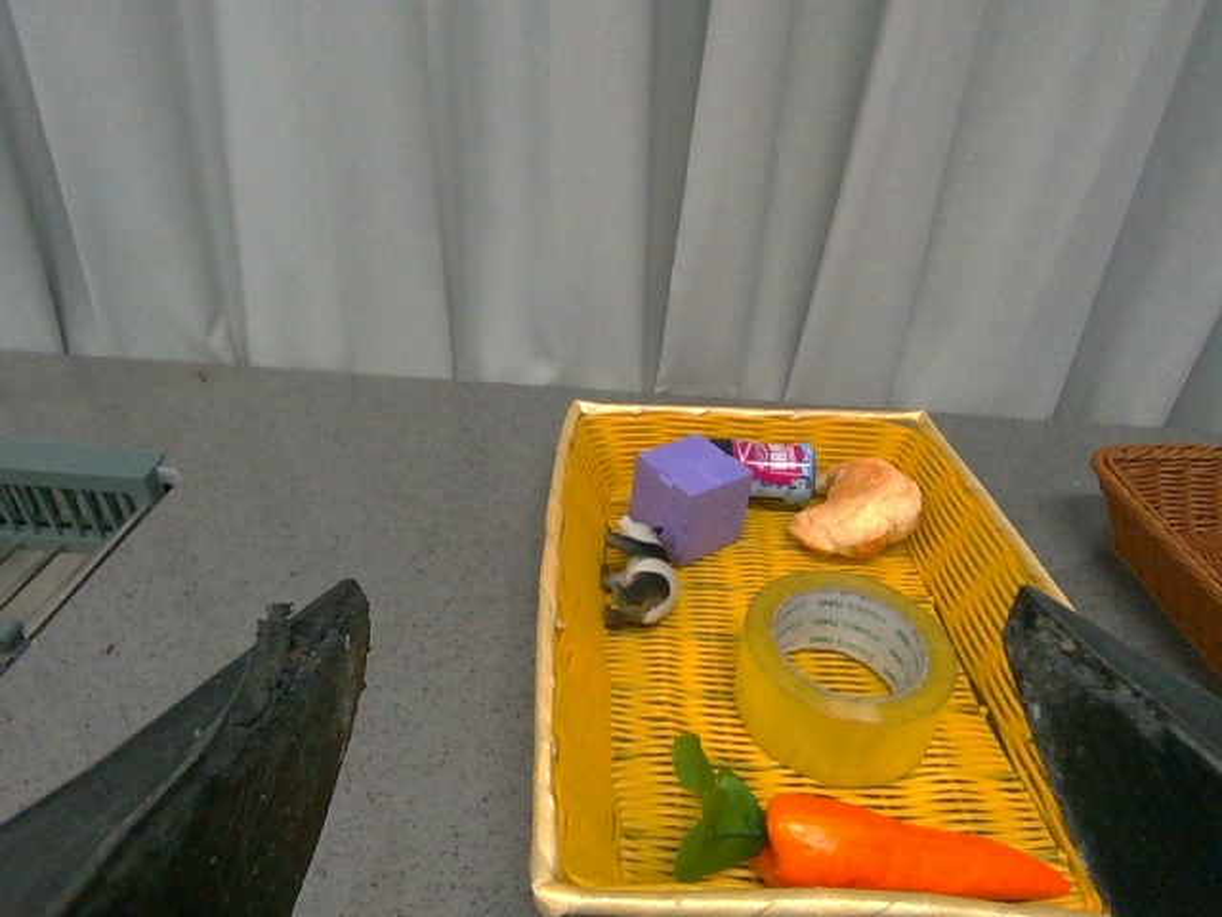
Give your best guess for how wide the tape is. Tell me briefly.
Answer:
I'd say 0.100 meters.
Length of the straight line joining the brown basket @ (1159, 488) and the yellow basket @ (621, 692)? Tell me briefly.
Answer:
Just about 0.466 meters.
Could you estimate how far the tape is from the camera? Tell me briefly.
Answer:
Maybe 0.370 meters.
